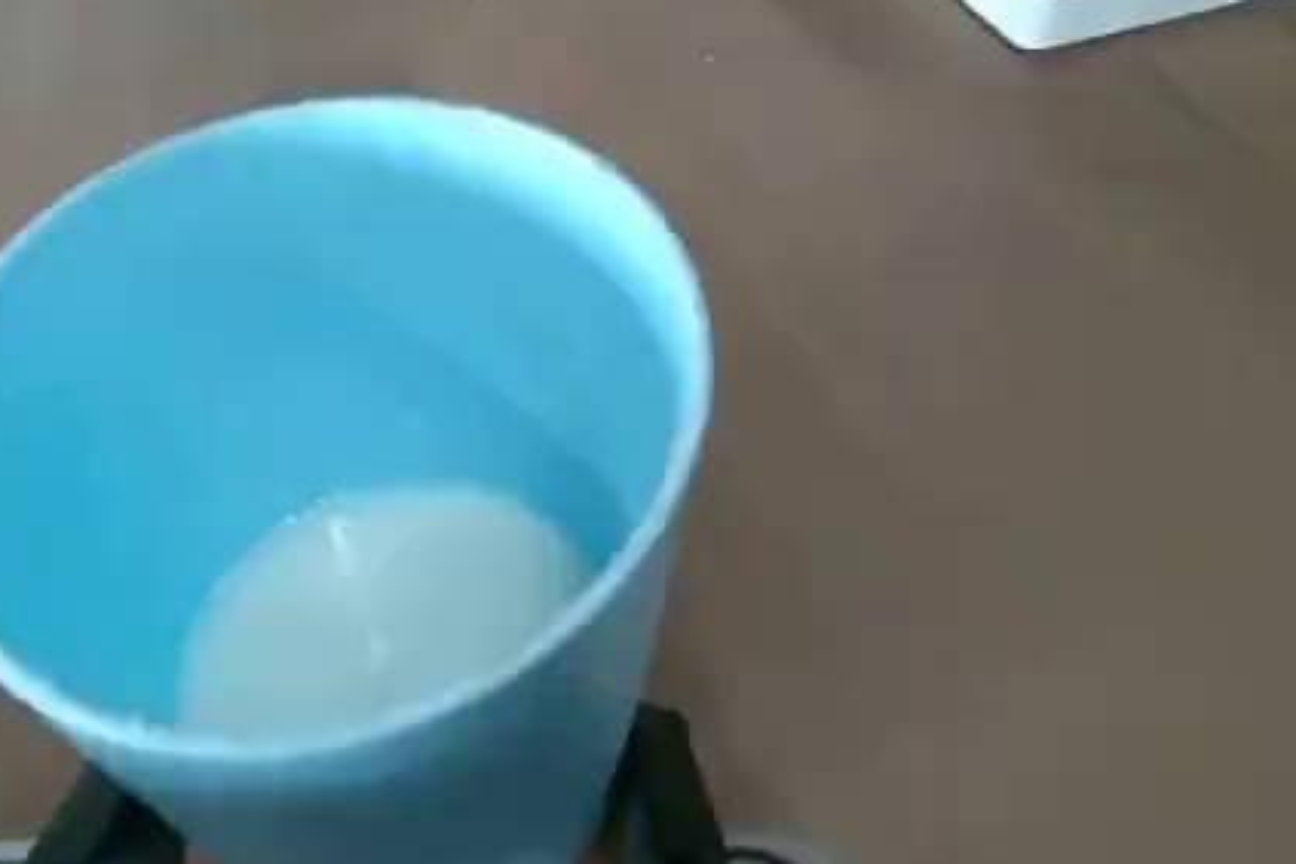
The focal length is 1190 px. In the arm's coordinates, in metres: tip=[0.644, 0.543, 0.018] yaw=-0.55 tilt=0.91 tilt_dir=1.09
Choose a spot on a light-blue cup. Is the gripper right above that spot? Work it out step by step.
Light-blue cup: pixel (295, 307)
Spot straight below the gripper: (407, 751)
Gap right in the picture ~ -0.008 m
Gap up in the picture ~ 0.033 m
Picture right, in the arm's axes = (cos(yaw), sin(yaw)) = (cos(-0.55), sin(-0.55)) = (0.853, -0.523)
Picture up, in the arm's axes = (-sin(yaw), cos(yaw)) = (0.523, 0.853)
Move = gap right * picture right + gap up * picture up = -0.008 * (0.853, -0.523) + 0.033 * (0.523, 0.853) = (0.010, 0.032) m
Goal = tip + move = (0.644, 0.543) + (0.010, 0.032) = (0.654, 0.575) m
Length of the move = sqrt(0.010**2 + 0.032**2) = 0.034 m
Lined up (within 0.02 m)? 0.034 >= 0.02, so no
